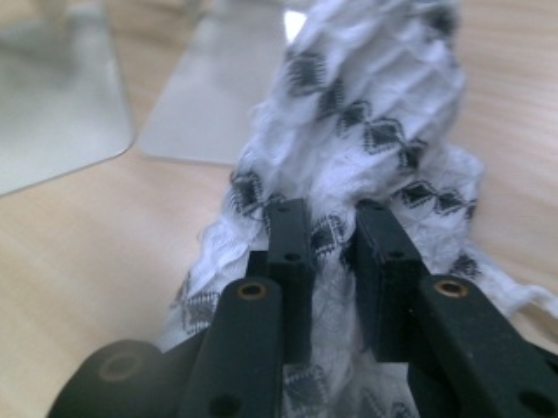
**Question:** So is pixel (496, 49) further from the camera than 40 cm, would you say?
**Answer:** No.

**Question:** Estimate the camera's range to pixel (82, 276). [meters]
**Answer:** 0.137 m.

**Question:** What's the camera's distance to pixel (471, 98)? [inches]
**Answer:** 6.5 in.

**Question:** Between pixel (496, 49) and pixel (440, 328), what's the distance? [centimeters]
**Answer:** 17.5 cm.

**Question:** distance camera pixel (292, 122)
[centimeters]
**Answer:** 10.9 cm.

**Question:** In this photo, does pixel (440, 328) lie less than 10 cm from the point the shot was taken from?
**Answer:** Yes.

